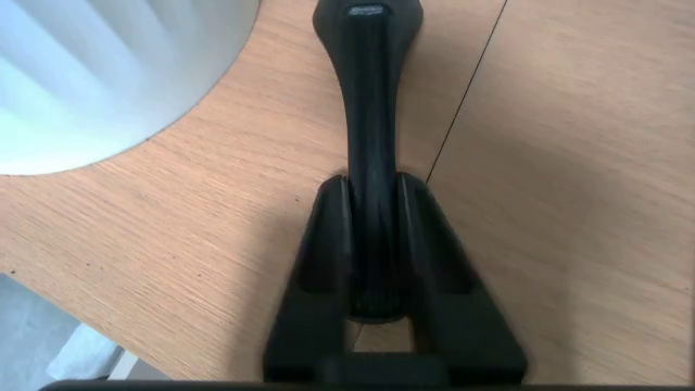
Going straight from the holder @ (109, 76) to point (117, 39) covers 15 mm.
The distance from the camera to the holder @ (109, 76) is 138 mm.
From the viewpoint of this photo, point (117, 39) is 131 mm away.
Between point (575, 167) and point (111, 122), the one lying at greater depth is point (111, 122).
